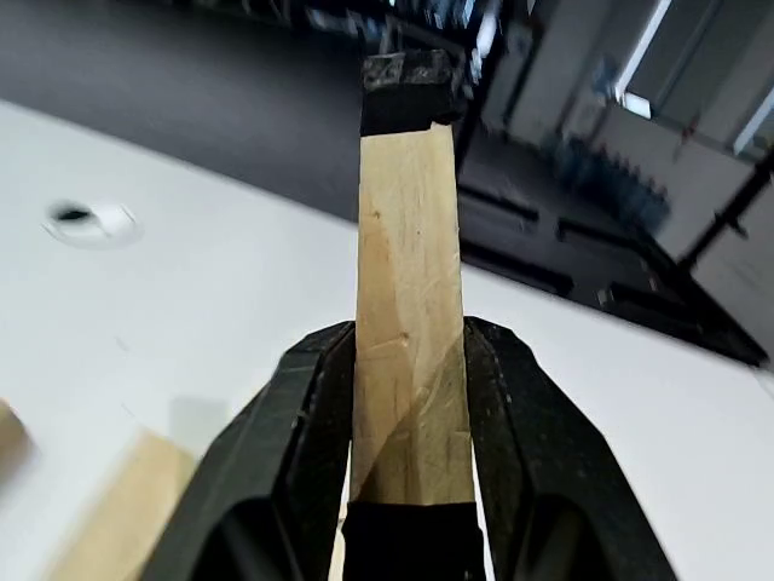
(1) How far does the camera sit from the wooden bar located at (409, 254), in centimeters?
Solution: 10.1 centimeters
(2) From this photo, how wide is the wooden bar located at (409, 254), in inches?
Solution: 1.1 inches
